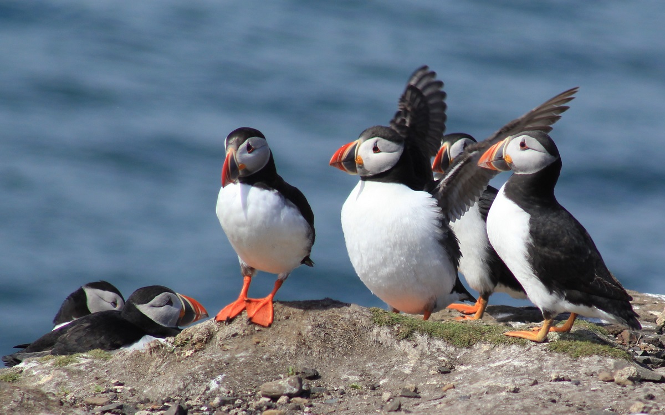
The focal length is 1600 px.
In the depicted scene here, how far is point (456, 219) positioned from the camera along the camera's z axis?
14461 mm

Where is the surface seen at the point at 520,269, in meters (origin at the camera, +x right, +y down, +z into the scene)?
(1.33, 0.44, 11.34)

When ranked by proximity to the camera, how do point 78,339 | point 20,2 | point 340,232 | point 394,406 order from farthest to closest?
point 20,2
point 340,232
point 78,339
point 394,406

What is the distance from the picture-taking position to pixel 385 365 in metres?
10.8

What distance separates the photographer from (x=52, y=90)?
45.1 meters

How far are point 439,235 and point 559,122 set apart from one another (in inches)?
1206

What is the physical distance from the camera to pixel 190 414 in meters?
9.68

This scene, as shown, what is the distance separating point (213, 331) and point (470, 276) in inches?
166

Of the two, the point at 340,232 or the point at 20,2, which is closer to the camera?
the point at 340,232

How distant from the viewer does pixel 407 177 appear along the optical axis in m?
13.1

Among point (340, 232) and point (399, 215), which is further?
point (340, 232)

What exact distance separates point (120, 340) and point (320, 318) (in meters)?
2.69

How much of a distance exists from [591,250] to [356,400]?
232 centimetres

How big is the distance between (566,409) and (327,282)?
81.8 feet

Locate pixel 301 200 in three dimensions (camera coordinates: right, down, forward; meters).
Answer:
(-0.25, -0.06, 13.16)

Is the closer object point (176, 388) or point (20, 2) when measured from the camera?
point (176, 388)

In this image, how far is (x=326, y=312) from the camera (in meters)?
11.8

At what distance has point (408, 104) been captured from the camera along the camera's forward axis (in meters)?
15.4

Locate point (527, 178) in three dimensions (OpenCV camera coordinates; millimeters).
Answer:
(1379, -208, 11344)

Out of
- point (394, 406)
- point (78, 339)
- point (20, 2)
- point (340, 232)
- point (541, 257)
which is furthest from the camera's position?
point (20, 2)

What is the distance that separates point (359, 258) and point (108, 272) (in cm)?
2038

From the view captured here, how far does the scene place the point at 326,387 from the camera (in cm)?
1032

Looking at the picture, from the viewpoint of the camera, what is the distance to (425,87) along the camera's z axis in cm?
1573
